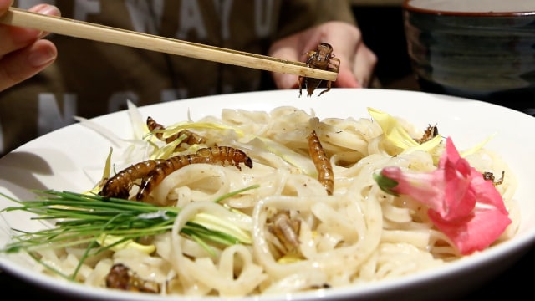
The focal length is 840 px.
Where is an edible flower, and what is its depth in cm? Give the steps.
Position in the image: (454, 200)
Edges: (389, 166), (504, 230)
Size in pixels = √((504 − 389)² + (230 − 166)²) = 132 px
Physical size ≈ 4.4 cm
Distance = focal length × physical size / size in pixels = 840 × 4.4 / 132 = 28.0 cm
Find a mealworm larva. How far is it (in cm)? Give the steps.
Position in the image: (191, 160)
Edges: (141, 181), (242, 151)
Size in pixels = √((242 − 141)² + (181 − 151)²) = 105 px
Physical size ≈ 3.9 cm
Distance = focal length × physical size / size in pixels = 840 × 3.9 / 105 = 31.2 cm
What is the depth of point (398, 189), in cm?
28.0
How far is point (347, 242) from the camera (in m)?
0.28
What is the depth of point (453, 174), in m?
0.28
